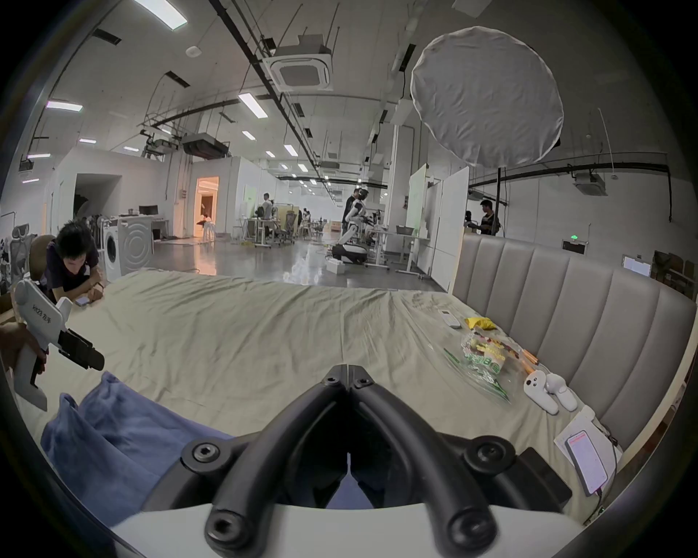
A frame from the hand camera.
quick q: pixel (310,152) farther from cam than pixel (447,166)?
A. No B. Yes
B. Yes
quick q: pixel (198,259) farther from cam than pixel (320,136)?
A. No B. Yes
A. No
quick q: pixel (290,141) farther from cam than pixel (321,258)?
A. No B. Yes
B. Yes
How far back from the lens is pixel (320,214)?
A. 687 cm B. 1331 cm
A. 687 cm
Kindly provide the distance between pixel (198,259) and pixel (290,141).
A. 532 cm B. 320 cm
A. 532 cm
